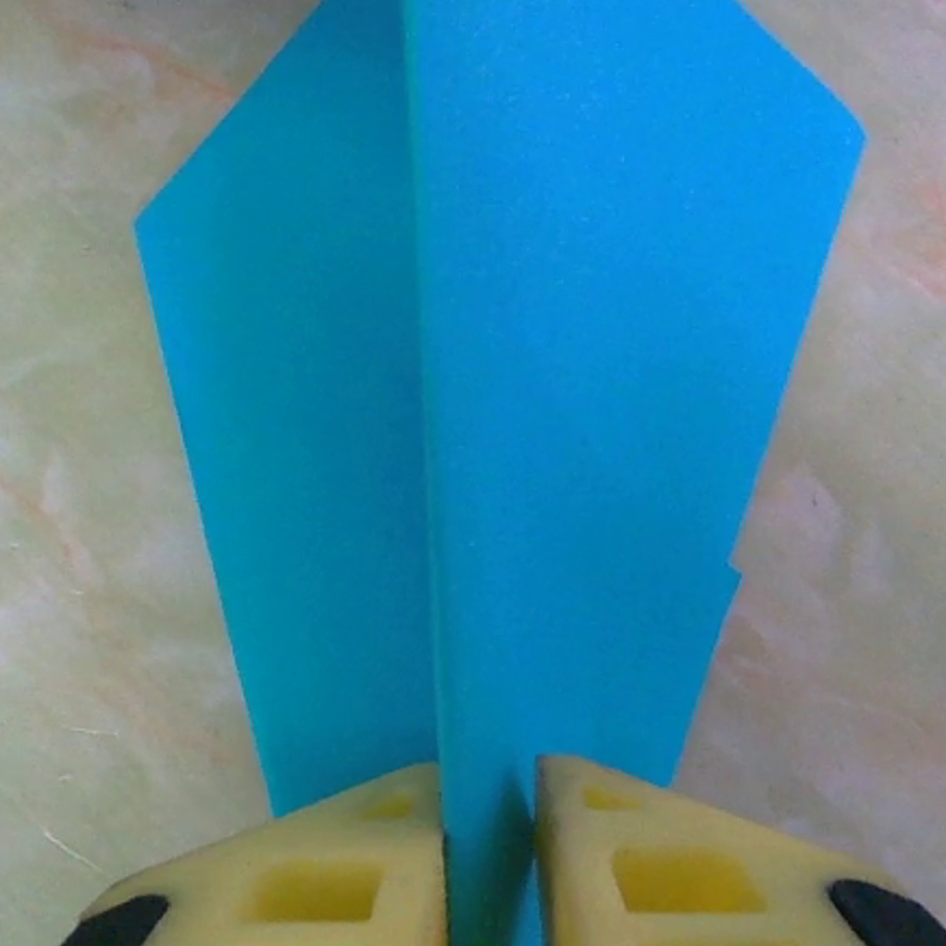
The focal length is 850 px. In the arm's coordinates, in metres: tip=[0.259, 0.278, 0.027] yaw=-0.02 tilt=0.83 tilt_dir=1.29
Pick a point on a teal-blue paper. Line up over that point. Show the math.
Teal-blue paper: at (483, 316)
Going straight down, the gripper lands at: (498, 800)
Error right in the image ≈ 0.003 m
Error up in the image ≈ 0.068 m
Image right, in the arm's axes = (cos(yaw), sin(yaw)) = (cos(-0.02), sin(-0.02)) = (1.000, -0.020)
Image up, in the arm's axes = (-sin(yaw), cos(yaw)) = (0.020, 1.000)
Move = error right * image right + error up * image up = 0.003 * (1.000, -0.020) + 0.068 * (0.020, 1.000) = (0.004, 0.068) m
Target = tip + move = (0.259, 0.278) + (0.004, 0.068) = (0.263, 0.346) m
Distance to move = sqrt(0.004^2 + 0.068^2) = 0.068 m
Already lined up (within 0.02 m)? 0.068 >= 0.02, so no
